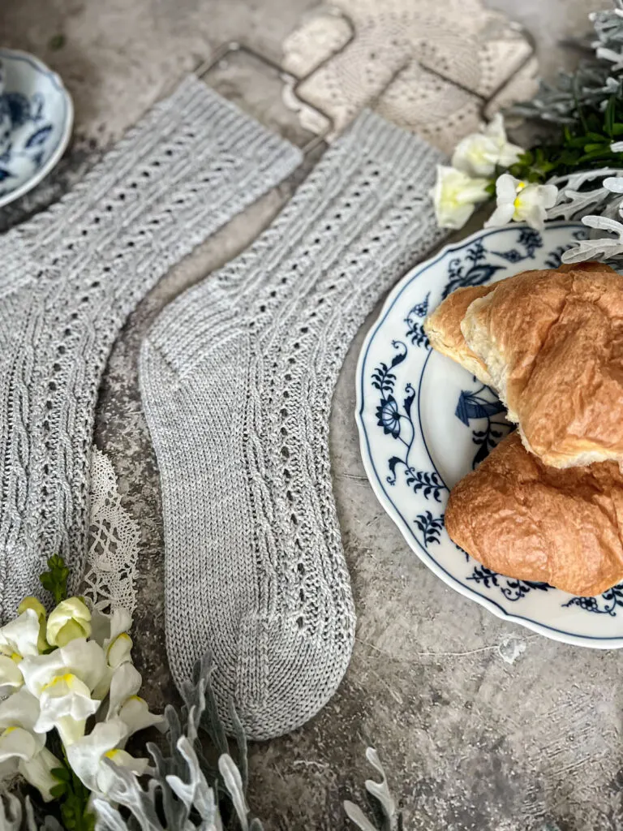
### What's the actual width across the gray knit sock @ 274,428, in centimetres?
Approximately 10.0 cm

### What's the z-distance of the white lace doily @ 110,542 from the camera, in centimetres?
Approximately 56.4 cm

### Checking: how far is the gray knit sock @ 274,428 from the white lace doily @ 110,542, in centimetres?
Approximately 10.6 cm

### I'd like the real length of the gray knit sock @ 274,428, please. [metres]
Approximately 0.335 m

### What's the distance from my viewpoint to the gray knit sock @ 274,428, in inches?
Approximately 22.9 in

